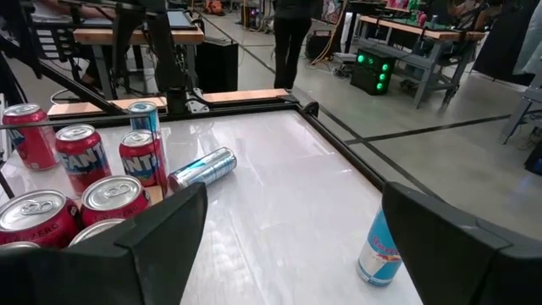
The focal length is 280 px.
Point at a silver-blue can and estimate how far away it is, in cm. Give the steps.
Pixel: (209, 168)
Edges: (169, 189), (234, 156)
Apparent span = √((234 - 169)² + (189 - 156)²) = 73 px
Actual span ≈ 14.0 cm
Depth = focal length · actual span / apparent span = 280 · 14.0 / 73 = 53.7 cm
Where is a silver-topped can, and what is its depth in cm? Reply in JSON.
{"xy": [115, 198], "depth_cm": 27.1}
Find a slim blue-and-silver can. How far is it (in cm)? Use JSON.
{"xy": [378, 259], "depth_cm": 36.3}
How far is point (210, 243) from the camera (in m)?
0.437
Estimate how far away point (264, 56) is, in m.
5.099
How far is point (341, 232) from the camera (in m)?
0.475
